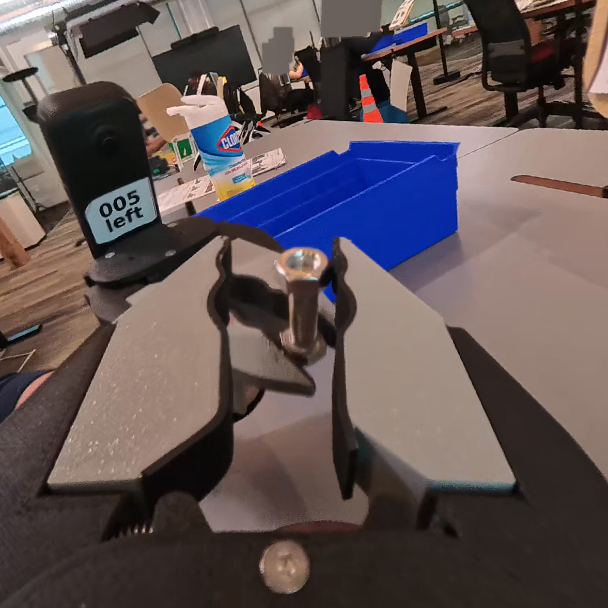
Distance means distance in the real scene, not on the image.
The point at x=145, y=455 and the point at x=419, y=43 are 482.6 centimeters apart.
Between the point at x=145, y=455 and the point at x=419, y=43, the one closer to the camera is the point at x=145, y=455.
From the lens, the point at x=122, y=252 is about 22.5 centimeters away.
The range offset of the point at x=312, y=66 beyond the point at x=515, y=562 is 435.8 centimeters.
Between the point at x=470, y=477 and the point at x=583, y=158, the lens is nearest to the point at x=470, y=477.
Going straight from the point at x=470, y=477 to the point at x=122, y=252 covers 21.1 centimeters.
